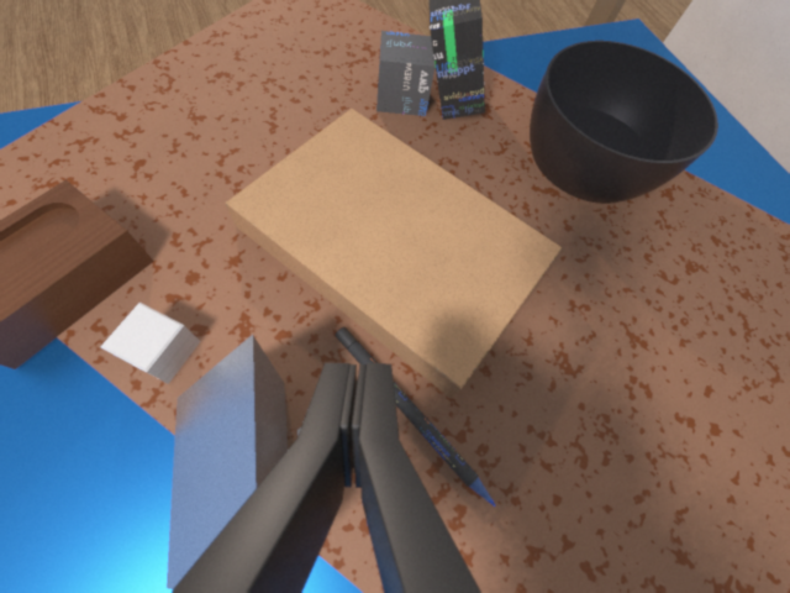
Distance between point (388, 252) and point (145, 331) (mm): 157
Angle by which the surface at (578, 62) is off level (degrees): 86
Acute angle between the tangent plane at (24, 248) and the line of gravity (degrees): 90
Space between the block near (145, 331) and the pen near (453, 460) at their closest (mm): 89
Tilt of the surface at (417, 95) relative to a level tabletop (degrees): 90
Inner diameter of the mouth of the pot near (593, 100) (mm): 138
